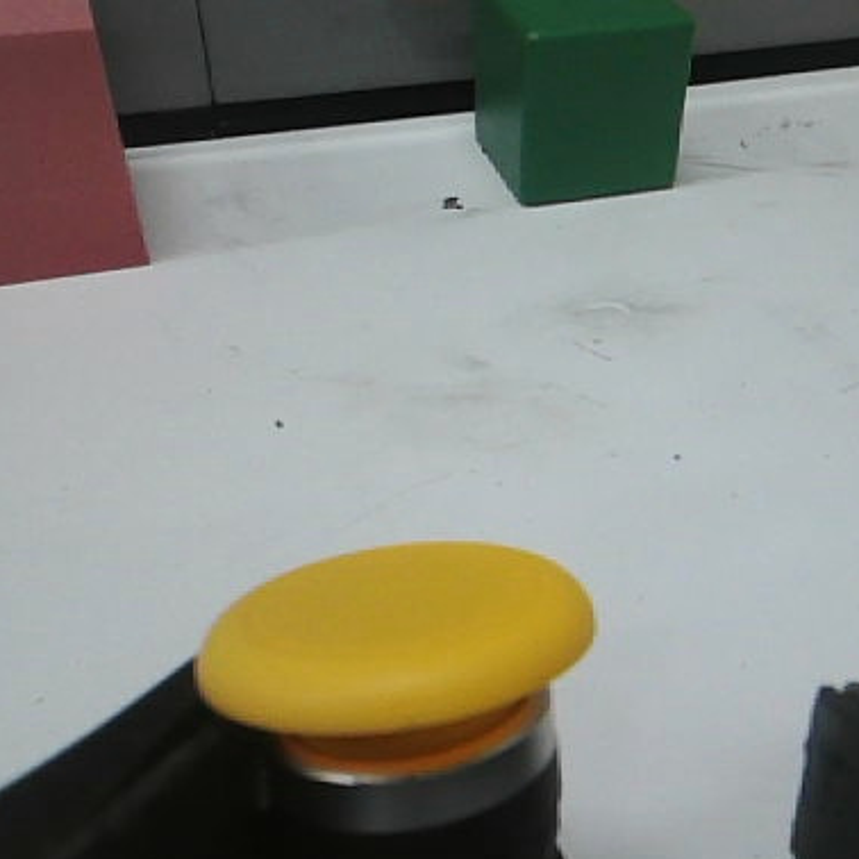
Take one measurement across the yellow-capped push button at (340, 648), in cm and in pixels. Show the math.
Real size: about 3.7 cm
Opposite edges: (199, 672), (591, 607)
Apparent size = sqrt((591 - 199)^2 + (672 - 607)^2) = 397 px
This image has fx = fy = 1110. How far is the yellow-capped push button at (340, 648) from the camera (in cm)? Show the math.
Distance from the camera = focal length * real size / apparent size = 1110 * 3.7 / 397 = 10.3 cm
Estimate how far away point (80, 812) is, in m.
0.081
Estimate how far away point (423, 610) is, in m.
0.108
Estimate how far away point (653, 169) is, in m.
0.326
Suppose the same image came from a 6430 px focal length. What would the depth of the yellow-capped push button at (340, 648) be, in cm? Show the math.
Distance from the camera = focal length * real size / apparent size = 6430 * 3.7 / 397 = 59.9 cm
